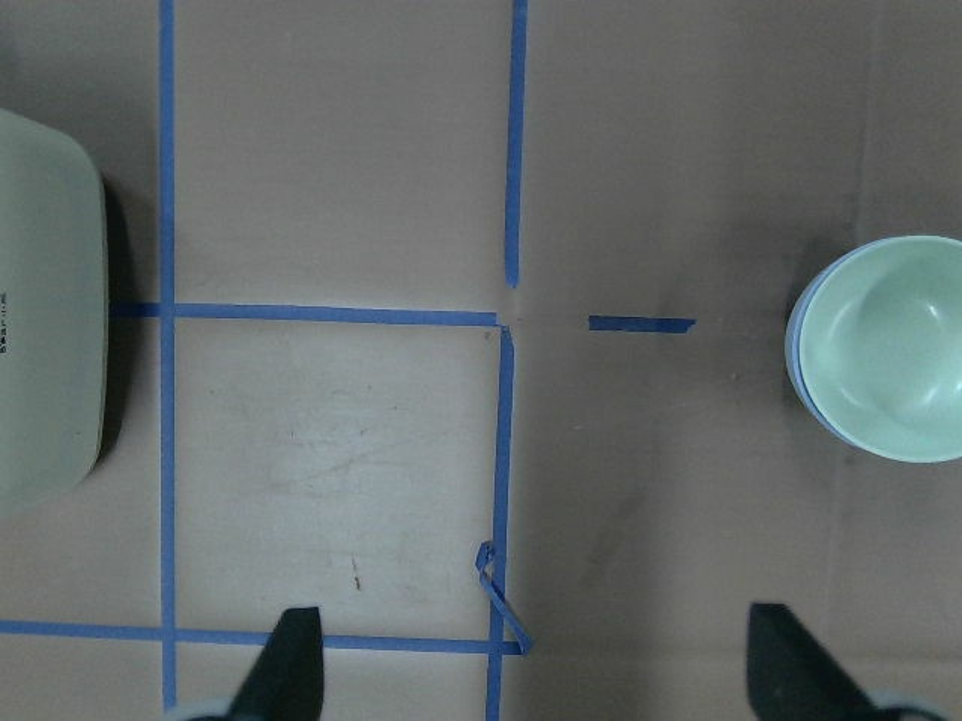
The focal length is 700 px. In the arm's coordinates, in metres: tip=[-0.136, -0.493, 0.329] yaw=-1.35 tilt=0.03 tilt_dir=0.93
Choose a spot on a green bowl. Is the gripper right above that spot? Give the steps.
Green bowl: at (893, 368)
Going straight down, the gripper lands at: (511, 404)
Error right in the picture ≈ 0.262 m
Error up in the picture ≈ 0.025 m
Picture right, in the arm's axes = (cos(yaw), sin(yaw)) = (cos(-1.35), sin(-1.35)) = (0.219, -0.976)
Picture up, in the arm's axes = (-sin(yaw), cos(yaw)) = (0.976, 0.219)
Move = error right · picture right + error up · picture up = 0.262 · (0.219, -0.976) + 0.025 · (0.976, 0.219) = (0.082, -0.250) m
Target = tip + move = (-0.136, -0.493) + (0.082, -0.250) = (-0.054, -0.743) m
Length of the move = √(0.082² + (-0.250)²) = 0.263 m
Lined up (within 0.02 m)? 0.263 ≥ 0.02, so no
